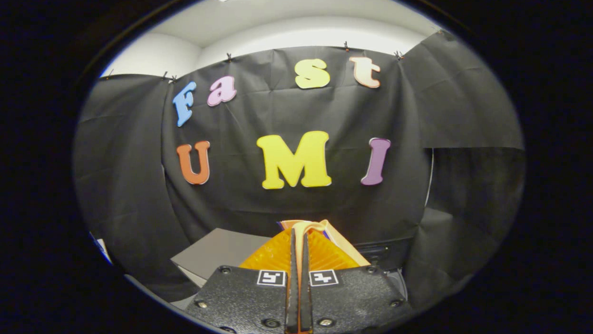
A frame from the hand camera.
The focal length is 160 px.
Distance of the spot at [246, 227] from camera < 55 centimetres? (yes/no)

No.

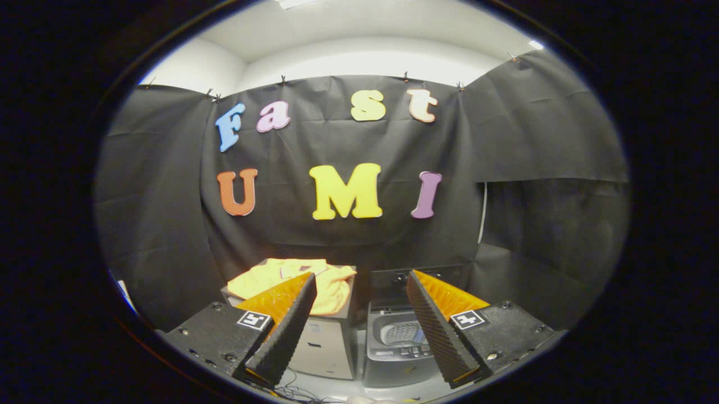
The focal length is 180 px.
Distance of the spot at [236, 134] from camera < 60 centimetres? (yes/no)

No.

